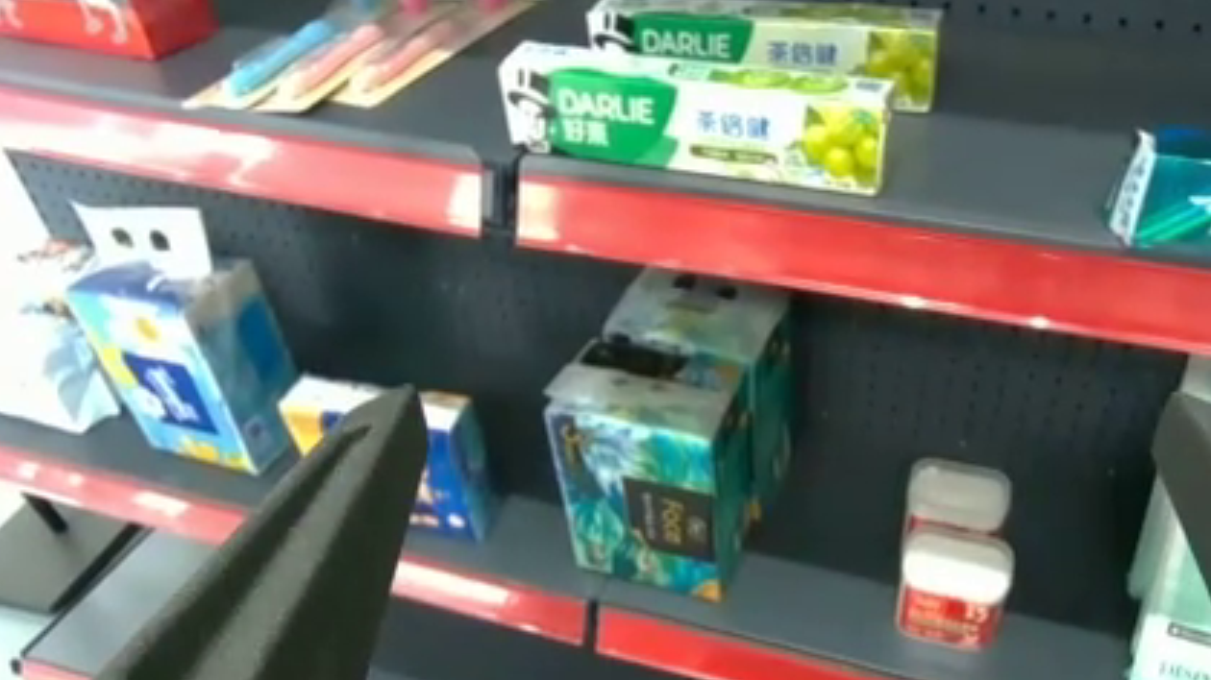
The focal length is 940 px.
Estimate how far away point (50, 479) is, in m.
0.890
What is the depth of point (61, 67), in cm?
61.6
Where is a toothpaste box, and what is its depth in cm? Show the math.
Pixel: (872, 41)
Opposite edges: (590, 34), (935, 61)
Size in pixels = sqrt((935 - 590)^2 + (61 - 34)^2) = 346 px
Physical size ≈ 21.2 cm
Depth = focal length * physical size / size in pixels = 940 * 21.2 / 346 = 57.6 cm
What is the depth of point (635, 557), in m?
0.770
